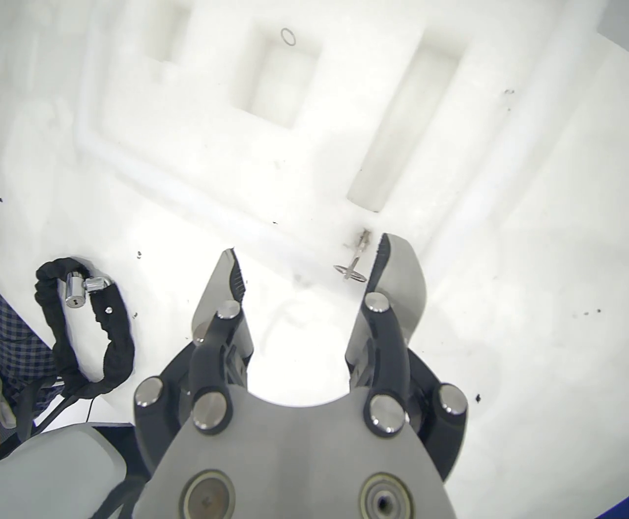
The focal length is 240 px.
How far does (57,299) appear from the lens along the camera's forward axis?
1.048 ft

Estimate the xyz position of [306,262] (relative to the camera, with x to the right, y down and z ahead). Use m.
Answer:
(0.000, 0.007, 0.157)

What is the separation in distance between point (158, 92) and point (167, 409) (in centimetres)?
20.3

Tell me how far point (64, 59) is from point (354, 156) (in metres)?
0.34

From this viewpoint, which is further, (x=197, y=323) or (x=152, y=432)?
(x=197, y=323)

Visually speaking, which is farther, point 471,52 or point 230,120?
point 230,120

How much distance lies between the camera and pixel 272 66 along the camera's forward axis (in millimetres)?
143

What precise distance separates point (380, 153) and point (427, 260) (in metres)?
0.07

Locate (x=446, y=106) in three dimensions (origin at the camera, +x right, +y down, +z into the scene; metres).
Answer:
(0.074, -0.077, 0.117)

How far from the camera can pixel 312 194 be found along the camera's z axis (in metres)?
0.15

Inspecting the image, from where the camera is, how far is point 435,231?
0.13 meters

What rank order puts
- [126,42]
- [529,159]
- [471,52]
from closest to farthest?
1. [471,52]
2. [529,159]
3. [126,42]

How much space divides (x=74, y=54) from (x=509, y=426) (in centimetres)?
54.4

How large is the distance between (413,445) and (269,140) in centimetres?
16.1

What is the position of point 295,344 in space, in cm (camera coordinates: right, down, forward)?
(-1.1, 8.5, 21.7)

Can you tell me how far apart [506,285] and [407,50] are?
0.16 metres

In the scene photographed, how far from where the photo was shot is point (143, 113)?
171 millimetres

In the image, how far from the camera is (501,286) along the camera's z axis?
0.15 m

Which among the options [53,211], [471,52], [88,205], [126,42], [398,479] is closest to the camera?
[398,479]

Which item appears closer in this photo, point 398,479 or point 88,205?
point 398,479

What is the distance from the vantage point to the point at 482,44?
10.4 centimetres

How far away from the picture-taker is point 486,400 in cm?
17.4

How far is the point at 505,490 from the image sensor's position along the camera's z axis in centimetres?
18.5
